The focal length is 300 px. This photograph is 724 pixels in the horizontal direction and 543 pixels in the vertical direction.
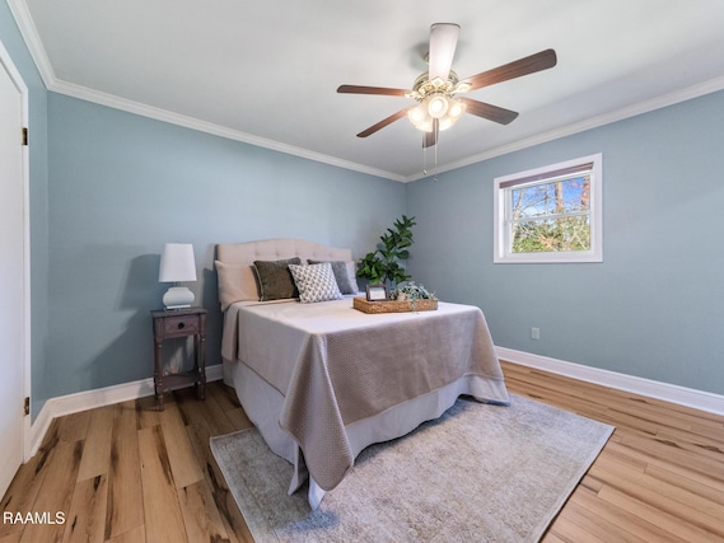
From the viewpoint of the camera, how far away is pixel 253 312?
2.18 metres

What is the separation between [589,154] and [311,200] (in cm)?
294

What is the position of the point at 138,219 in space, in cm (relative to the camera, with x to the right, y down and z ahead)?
(-192, -45, 251)

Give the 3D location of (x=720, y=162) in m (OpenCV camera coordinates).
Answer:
(2.69, -0.82, 2.26)

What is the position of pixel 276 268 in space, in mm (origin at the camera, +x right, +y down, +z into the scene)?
(-826, -25, 2845)

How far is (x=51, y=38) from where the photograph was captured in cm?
179

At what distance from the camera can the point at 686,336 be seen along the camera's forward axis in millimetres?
2409

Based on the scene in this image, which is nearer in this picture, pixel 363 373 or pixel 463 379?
pixel 363 373

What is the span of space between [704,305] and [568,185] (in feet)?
4.96

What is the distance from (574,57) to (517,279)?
2.11 m

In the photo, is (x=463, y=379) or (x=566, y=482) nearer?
(x=566, y=482)

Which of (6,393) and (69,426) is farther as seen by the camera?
(69,426)

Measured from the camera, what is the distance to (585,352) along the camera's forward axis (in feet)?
9.53

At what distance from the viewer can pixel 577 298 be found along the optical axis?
2.98 meters

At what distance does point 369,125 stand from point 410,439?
8.98 feet

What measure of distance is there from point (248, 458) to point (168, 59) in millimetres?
2588

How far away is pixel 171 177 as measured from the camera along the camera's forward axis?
8.78ft

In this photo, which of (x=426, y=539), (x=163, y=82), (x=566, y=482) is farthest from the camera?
(x=163, y=82)

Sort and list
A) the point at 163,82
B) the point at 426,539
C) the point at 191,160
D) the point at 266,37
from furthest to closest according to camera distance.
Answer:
the point at 191,160, the point at 163,82, the point at 266,37, the point at 426,539

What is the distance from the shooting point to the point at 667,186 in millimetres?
2484

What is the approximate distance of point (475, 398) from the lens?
244cm

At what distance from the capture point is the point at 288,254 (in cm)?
329

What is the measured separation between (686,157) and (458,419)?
9.02 feet
